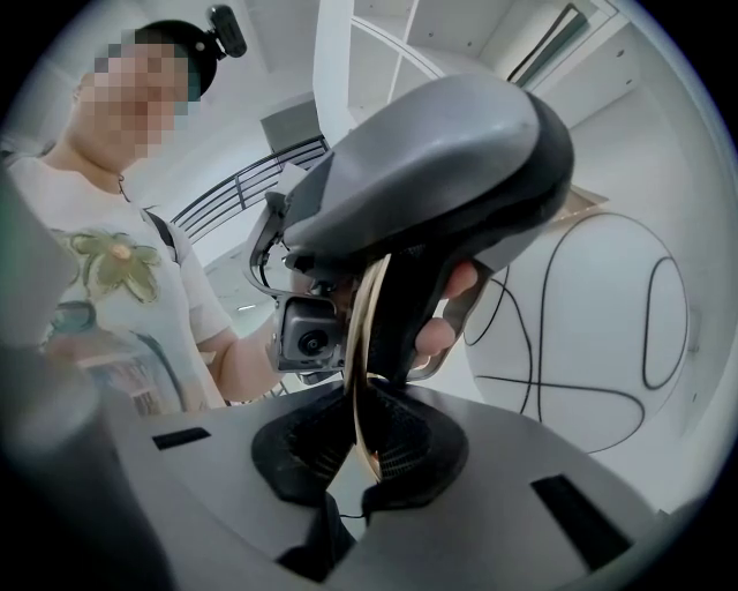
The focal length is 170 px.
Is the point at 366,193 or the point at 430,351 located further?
the point at 430,351

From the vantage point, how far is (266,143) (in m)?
2.313

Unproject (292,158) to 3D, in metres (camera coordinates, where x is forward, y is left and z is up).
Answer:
(2.330, 1.258, 2.222)

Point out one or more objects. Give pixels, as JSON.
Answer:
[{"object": "black cord", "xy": [646, 311]}]

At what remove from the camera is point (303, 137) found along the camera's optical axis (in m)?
2.407

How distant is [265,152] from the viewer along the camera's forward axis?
2.316m

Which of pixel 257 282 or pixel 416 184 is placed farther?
pixel 257 282

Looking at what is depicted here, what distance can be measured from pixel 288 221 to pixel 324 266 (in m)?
0.039

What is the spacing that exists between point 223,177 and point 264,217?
12.457ft

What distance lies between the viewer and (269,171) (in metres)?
2.289

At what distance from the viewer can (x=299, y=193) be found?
0.228 feet

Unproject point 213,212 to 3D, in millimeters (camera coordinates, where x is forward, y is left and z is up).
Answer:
(2183, 2573, 1332)

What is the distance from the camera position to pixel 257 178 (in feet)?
7.430

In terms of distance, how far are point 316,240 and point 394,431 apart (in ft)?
0.277

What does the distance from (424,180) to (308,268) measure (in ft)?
0.307

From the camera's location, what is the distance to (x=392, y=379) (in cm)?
9.4

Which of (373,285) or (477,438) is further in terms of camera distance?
(373,285)

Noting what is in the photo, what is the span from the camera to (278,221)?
123 millimetres
